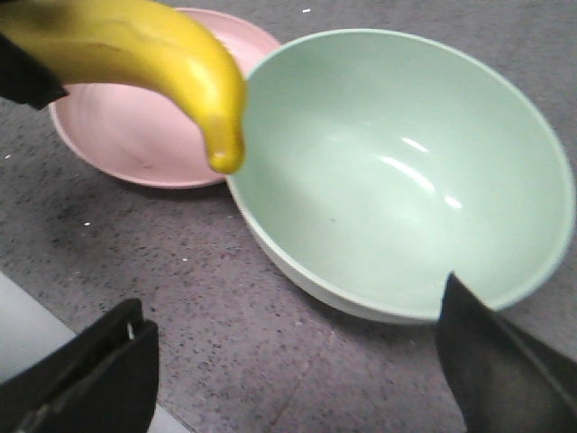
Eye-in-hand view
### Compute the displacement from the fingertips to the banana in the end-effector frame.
Travel 0.071m left, 0.069m up and 0.117m forward.

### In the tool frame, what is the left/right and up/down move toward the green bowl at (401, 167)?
It's 0.085m right and 0.022m down in the gripper's frame.

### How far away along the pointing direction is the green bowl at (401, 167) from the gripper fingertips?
Estimated 0.236m.

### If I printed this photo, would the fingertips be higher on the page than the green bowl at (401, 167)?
No.

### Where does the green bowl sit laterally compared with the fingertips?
Maybe 0.085m right.

